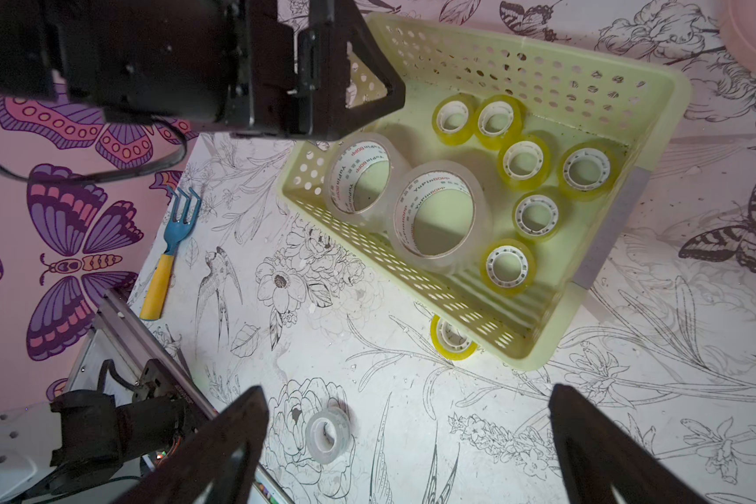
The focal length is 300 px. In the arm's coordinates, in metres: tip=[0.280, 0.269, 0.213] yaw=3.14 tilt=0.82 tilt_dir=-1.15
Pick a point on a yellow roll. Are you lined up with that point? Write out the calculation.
Yellow roll: at (456, 107)
Going straight down, the gripper lands at: (497, 352)
Gap right in the image ≈ -0.024 m
Gap up in the image ≈ 0.242 m
Image right, in the arm's axes = (cos(yaw), sin(yaw)) = (cos(3.14), sin(3.14)) = (-1.000, 0.002)
Image up, in the arm's axes = (-sin(yaw), cos(yaw)) = (-0.002, -1.000)
Move = gap right × image right + gap up × image up = -0.024 × (-1.000, 0.002) + 0.242 × (-0.002, -1.000) = (0.024, -0.242) m
Target = tip + move = (0.280, 0.269) + (0.024, -0.242) = (0.304, 0.027) m
Length of the move = √(0.024² + (-0.242)²) = 0.243 m
Lined up (within 0.02 m)? 0.243 ≥ 0.02, so no
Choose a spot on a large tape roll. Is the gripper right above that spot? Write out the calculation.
Large tape roll: at (366, 149)
Going straight down, the gripper lands at: (497, 352)
Gap right in the image ≈ -0.129 m
Gap up in the image ≈ 0.207 m
Image right, in the arm's axes = (cos(yaw), sin(yaw)) = (cos(3.14), sin(3.14)) = (-1.000, 0.002)
Image up, in the arm's axes = (-sin(yaw), cos(yaw)) = (-0.002, -1.000)
Move = gap right × image right + gap up × image up = -0.129 × (-1.000, 0.002) + 0.207 × (-0.002, -1.000) = (0.129, -0.207) m
Target = tip + move = (0.280, 0.269) + (0.129, -0.207) = (0.409, 0.062) m
Length of the move = √(0.129² + (-0.207)²) = 0.244 m
Lined up (within 0.02 m)? 0.244 ≥ 0.02, so no
